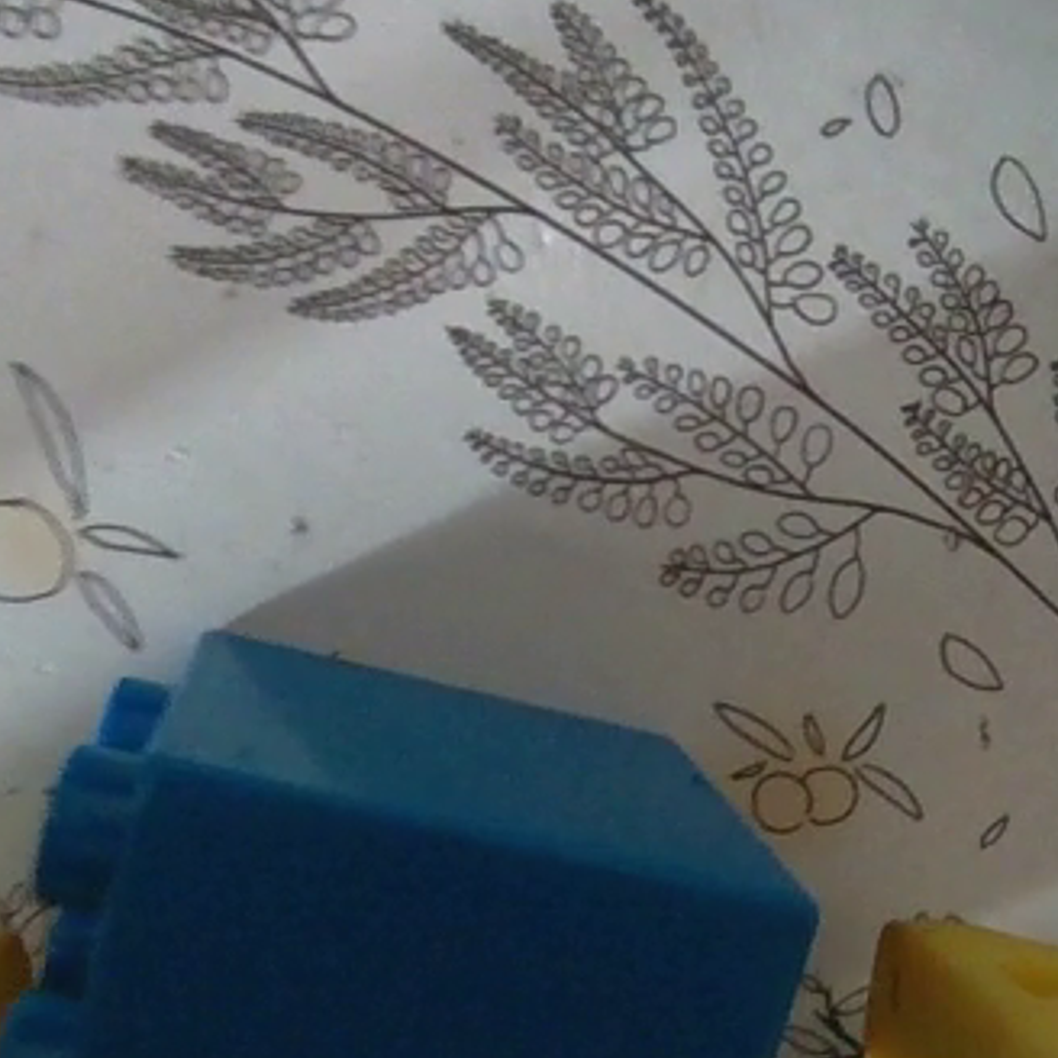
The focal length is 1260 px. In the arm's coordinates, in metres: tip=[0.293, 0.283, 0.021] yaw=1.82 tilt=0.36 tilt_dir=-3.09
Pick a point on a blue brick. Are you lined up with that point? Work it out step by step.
Blue brick: pixel (401, 998)
Going straight down, the gripper lands at: (457, 991)
Error right in the picture ~ -0.005 m
Error up in the picture ~ 0.010 m
Picture right, in the arm's axes = (cos(yaw), sin(yaw)) = (cos(1.82), sin(1.82)) = (-0.247, 0.969)
Picture up, in the arm's axes = (-sin(yaw), cos(yaw)) = (-0.969, -0.247)
Move = error right * picture right + error up * picture up = -0.005 * (-0.247, 0.969) + 0.010 * (-0.969, -0.247) = (-0.008, -0.007) m
Goal = tip + move = (0.293, 0.283) + (-0.008, -0.007) = (0.285, 0.276) m
Distance to move = sqrt((-0.008)**2 + (-0.007)**2) = 0.011 m
Lined up (within 0.02 m)? 0.011 < 0.02, so yes
